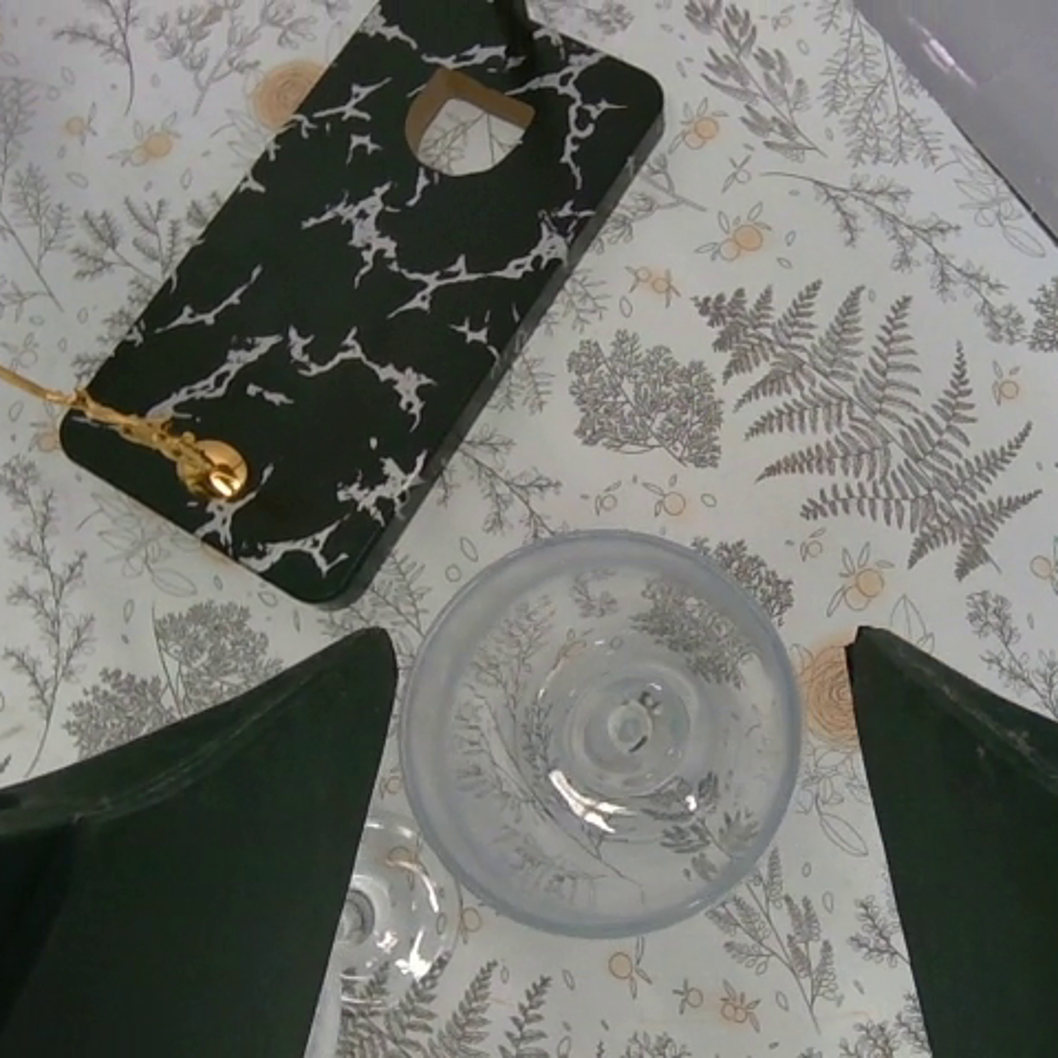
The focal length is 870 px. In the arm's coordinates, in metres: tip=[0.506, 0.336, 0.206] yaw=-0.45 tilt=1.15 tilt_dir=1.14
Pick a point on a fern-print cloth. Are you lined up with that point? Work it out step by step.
Fern-print cloth: pixel (821, 364)
Going straight down, the gripper lands at: (641, 725)
Error right in the image ≈ 0.073 m
Error up in the image ≈ 0.145 m
Image right, in the arm's axes = (cos(yaw), sin(yaw)) = (cos(-0.45), sin(-0.45)) = (0.900, -0.435)
Image up, in the arm's axes = (-sin(yaw), cos(yaw)) = (0.435, 0.900)
Move = error right × image right + error up × image up = 0.073 × (0.900, -0.435) + 0.145 × (0.435, 0.900) = (0.129, 0.099) m
New position = tip + move = (0.506, 0.336) + (0.129, 0.099) = (0.635, 0.435) m
Length of the move = √(0.129² + 0.099²) = 0.163 m
Lined up (within 0.02 m)? 0.163 ≥ 0.02, so no
